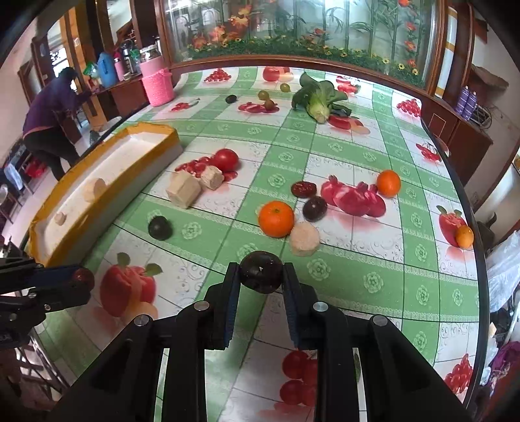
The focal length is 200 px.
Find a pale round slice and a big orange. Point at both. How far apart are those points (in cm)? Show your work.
Pale round slice: at (304, 239), depth ~ 17.7 cm
Big orange: at (276, 218), depth ~ 18.0 cm
Gap in the image plane ~ 3.1 cm
Depth gap = 18.0 - 17.7 = 0.3 cm
Straight-line distance = sqrt(gap in the image plane**2 + depth gap**2) = sqrt(3.1**2 + 0.3**2) = 3.1 cm
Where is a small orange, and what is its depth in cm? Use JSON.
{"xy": [388, 183], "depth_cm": 20.4}
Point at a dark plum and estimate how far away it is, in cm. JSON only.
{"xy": [260, 272], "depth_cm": 11.1}
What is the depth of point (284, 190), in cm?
23.3
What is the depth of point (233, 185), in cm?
24.1
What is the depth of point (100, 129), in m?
1.42
